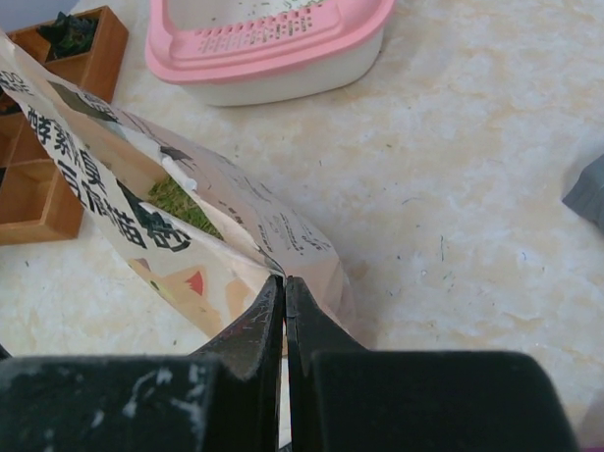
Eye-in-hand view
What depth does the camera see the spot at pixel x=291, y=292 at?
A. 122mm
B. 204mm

A.

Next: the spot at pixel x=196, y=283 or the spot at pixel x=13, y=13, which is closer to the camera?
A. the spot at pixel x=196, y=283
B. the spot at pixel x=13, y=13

A.

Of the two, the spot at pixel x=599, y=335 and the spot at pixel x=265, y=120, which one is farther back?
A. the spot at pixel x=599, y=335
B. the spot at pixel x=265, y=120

B.

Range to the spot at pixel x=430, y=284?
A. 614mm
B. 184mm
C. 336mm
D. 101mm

C.

